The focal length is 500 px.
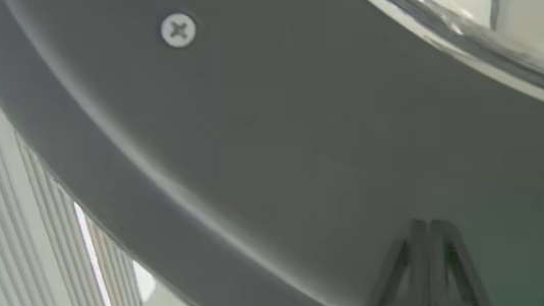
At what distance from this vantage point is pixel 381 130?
0.126 meters

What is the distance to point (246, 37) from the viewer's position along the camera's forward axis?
0.137m

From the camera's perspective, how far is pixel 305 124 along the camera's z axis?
13.1 centimetres

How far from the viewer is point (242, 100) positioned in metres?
0.135

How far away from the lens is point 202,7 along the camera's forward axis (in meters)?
0.140
